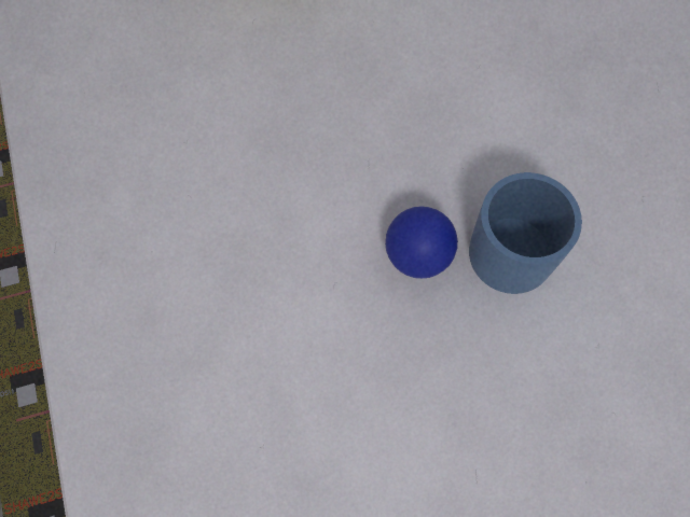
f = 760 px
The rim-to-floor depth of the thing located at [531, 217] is 4.9 centimeters.
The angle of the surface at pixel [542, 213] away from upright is 2°.
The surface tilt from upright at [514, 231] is 90°.
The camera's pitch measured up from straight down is 21°.
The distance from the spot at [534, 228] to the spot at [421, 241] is 8.1 centimeters.
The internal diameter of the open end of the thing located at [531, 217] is 4.4 centimeters.
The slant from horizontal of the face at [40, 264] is 0°.
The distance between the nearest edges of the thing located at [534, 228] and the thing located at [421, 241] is 0.9 centimeters.
